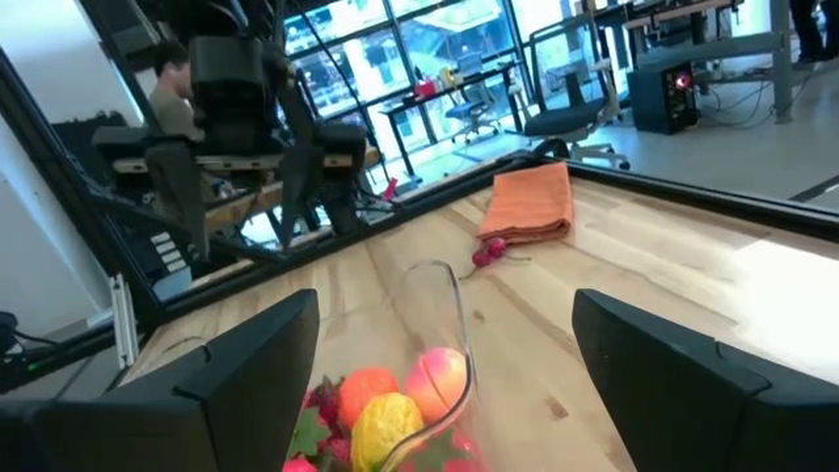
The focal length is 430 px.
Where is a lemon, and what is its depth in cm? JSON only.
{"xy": [388, 421], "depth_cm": 27.1}
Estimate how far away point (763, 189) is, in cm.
212.5
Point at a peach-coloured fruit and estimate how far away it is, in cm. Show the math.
Pixel: (435, 384)
Edge pixels: (418, 405), (458, 353)
Span in the image = √((458 - 418)² + (405 - 353)²) = 66 px
Actual span ≈ 4.7 cm
Distance from the camera = focal length × actual span / span in the image = 430 × 4.7 / 66 = 30.6 cm
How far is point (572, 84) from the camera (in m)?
2.876
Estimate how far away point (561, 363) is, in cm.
33.2
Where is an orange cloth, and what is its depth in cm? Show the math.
Pixel: (528, 216)
Edge pixels: (488, 210), (570, 198)
Span in the image = √((570 - 488)² + (210 - 198)²) = 83 px
Actual span ≈ 11.9 cm
Distance from the camera = focal length × actual span / span in the image = 430 × 11.9 / 83 = 61.7 cm
